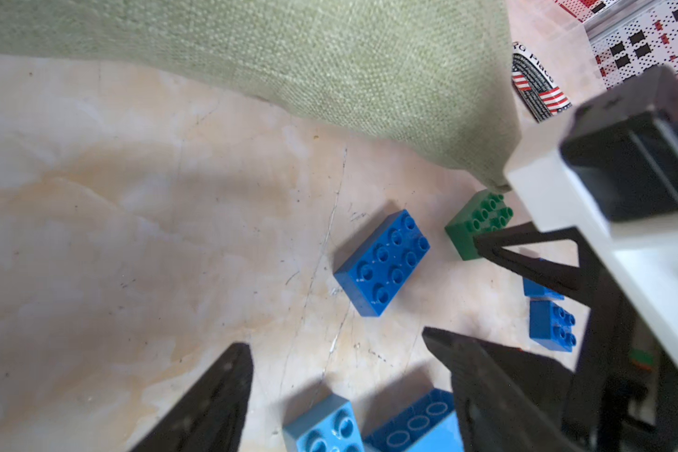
Of the two objects the green brick seen at 483,216 and the blue block seen at 372,274, the closer one to the fingertips is the blue block.
In terms of distance from the viewer, the green pillow seen at 335,9 is, compared with the green brick seen at 483,216, closer.
Horizontal move in the image needed to bring the green brick seen at 483,216 to the green pillow seen at 335,9: left.
The way the green pillow seen at 335,9 must go, vertically in the frame, to land at the green brick seen at 483,216 is down.
